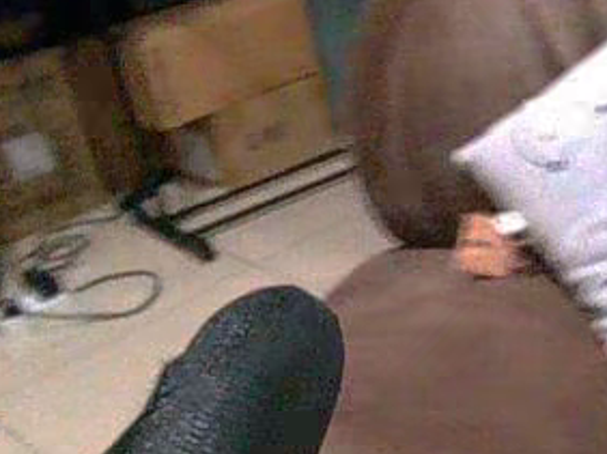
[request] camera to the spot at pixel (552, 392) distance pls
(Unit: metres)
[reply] About 0.566 m.
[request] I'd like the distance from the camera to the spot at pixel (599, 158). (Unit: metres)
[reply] It's 0.618 m away.
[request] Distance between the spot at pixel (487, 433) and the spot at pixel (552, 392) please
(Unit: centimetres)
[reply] I get 5.3 cm.
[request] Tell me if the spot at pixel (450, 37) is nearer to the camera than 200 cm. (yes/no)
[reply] yes
